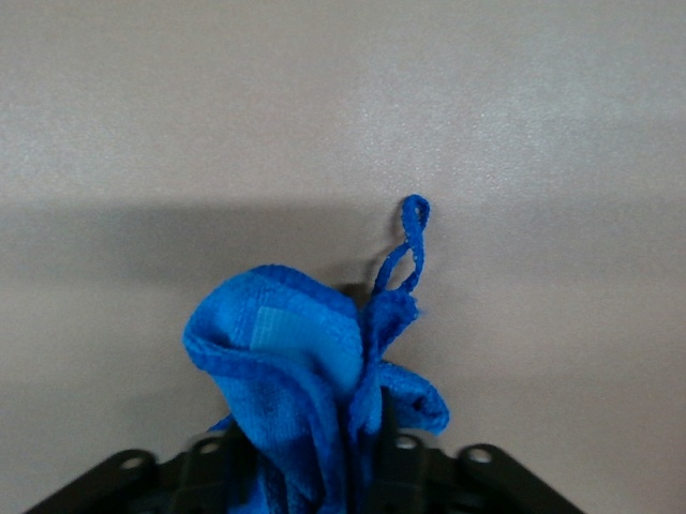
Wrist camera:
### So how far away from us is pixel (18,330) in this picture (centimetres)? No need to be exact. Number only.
16

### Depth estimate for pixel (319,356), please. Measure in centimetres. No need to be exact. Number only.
11

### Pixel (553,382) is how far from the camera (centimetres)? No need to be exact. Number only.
17

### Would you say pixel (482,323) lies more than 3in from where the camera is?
Yes

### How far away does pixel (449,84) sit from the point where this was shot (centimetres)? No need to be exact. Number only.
15

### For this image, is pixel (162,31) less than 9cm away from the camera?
No

